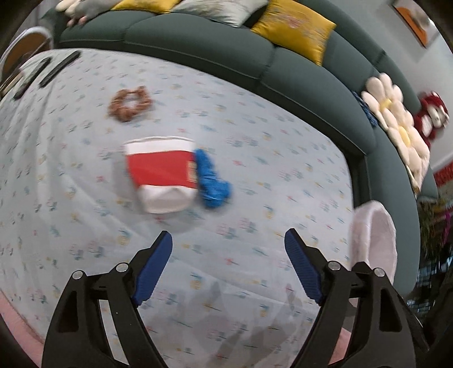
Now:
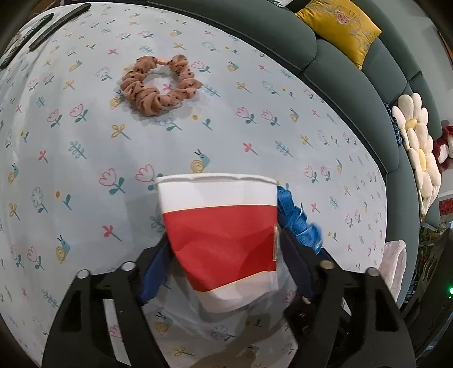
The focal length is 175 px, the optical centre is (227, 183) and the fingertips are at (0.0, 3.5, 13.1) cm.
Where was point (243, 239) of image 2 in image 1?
[168, 168]
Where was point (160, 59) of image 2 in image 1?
[130, 90]
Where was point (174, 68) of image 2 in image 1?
[138, 94]
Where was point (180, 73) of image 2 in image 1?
[141, 97]
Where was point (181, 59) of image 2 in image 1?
[141, 88]
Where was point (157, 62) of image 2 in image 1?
[128, 92]
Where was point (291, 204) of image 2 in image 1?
[203, 159]
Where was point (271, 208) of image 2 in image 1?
[185, 154]
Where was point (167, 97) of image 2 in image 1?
[133, 110]
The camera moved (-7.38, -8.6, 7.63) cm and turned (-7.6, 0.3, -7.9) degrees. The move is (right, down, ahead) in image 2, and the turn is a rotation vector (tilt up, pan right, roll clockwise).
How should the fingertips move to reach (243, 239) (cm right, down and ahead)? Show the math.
Same point in image 1: (168, 168)
Lens distortion: small
With the camera's turn undone = (168, 168) rotated by (7.6, -0.3, 7.9) degrees = (170, 136)
Disparity in y = 136 − 239 = -103 px
Pixels from centre = 136 − 183 = -47 px
Depth = (focal length × move down − pixels from centre × move ahead) ÷ disparity = (175 × (-8.6) − (-47) × 7.63) ÷ (-103) = (-1505 − (-358.61)) ÷ (-103) = -1146.39 ÷ (-103) = 11.1 cm
Right of the camera ≈ 1.1 cm
Down from the camera ≈ 3.7 cm
Offset = (right, down, depth) − fingertips = (1.1, 3.7, 11.1) − (0.0, 3.5, 13.1) = (1.1, 0.2, -2.0) cm
Between the fingers? yes
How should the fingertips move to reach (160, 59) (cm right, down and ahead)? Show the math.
Same point in image 1: (130, 90)
Lens distortion: too large to triangulate
Depth ≈ 12.7 cm
Right of the camera ≈ -6.4 cm
Down from the camera ≈ -11.9 cm
Offset = (right, down, depth) − fingertips = (-6.4, -11.9, 12.7) − (0.0, 3.5, 13.1) = (-6.4, -15.4, -0.4) cm
Between the fingers? no
